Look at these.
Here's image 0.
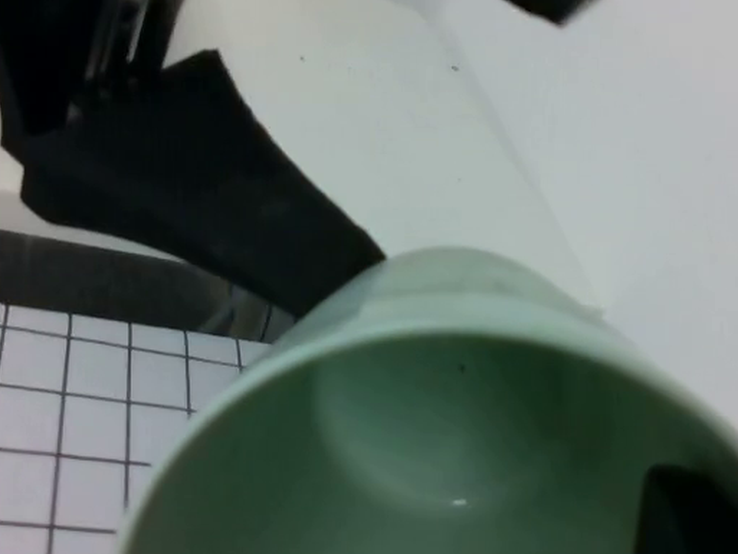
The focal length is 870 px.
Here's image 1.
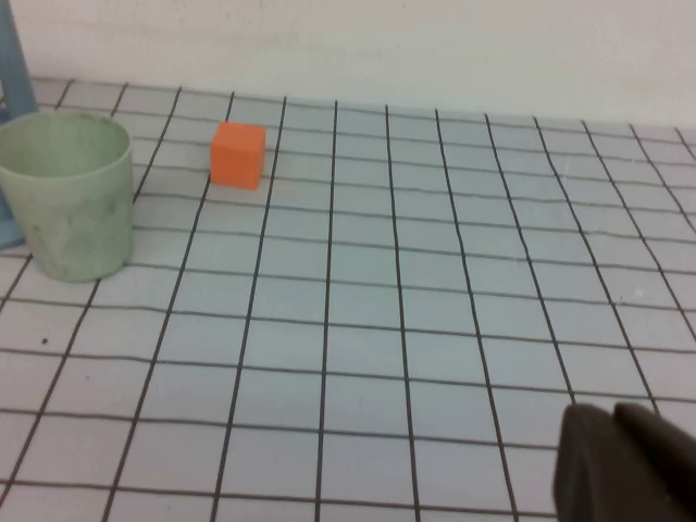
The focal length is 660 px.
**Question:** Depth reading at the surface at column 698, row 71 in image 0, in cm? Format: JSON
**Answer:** {"result_cm": 77.3}

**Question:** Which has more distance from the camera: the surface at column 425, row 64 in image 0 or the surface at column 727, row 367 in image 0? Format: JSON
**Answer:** {"result": "surface at column 425, row 64 in image 0"}

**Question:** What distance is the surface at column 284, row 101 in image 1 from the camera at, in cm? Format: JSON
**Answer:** {"result_cm": 59.5}

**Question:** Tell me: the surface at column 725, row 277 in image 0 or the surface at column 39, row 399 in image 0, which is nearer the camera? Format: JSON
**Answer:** {"result": "surface at column 39, row 399 in image 0"}

